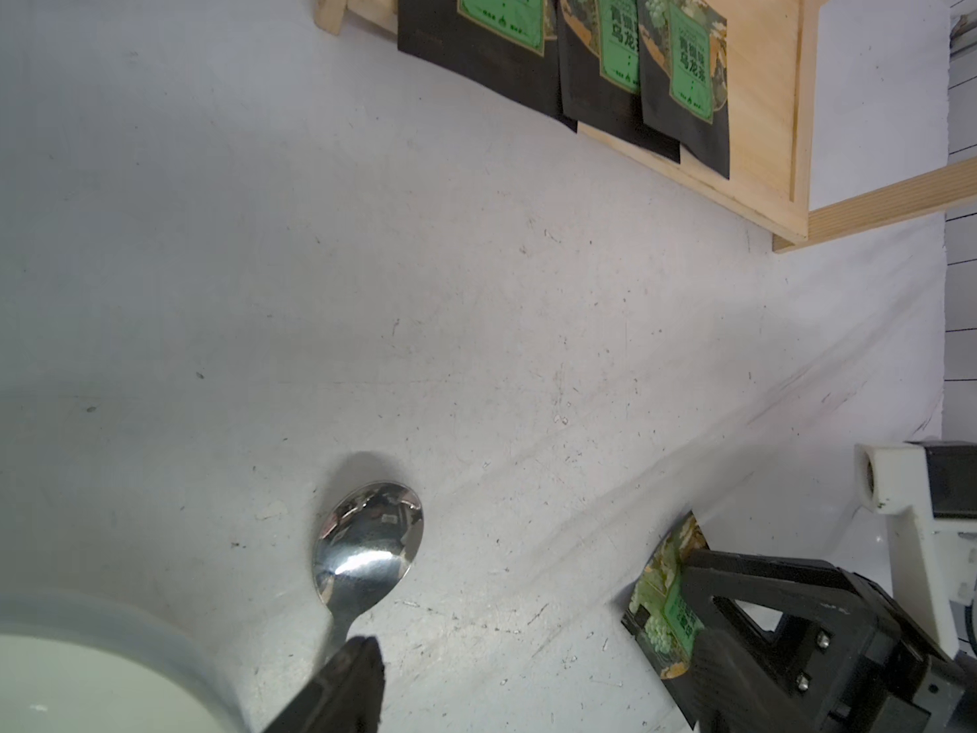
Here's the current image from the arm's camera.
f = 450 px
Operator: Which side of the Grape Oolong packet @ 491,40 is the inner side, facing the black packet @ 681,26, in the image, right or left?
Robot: right
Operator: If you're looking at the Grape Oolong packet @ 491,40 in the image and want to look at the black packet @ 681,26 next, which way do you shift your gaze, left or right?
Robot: right
